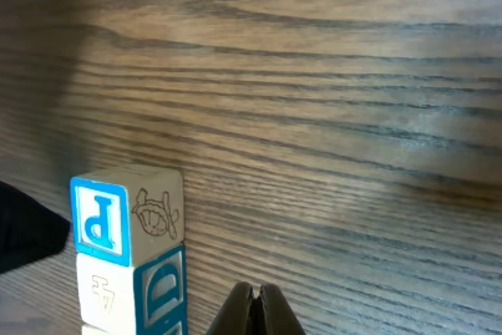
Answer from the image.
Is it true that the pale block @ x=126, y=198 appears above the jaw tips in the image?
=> Yes.
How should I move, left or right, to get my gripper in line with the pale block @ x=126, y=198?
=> The pale block @ x=126, y=198? left.
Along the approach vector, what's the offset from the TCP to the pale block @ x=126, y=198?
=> That'd be 4.7 cm.
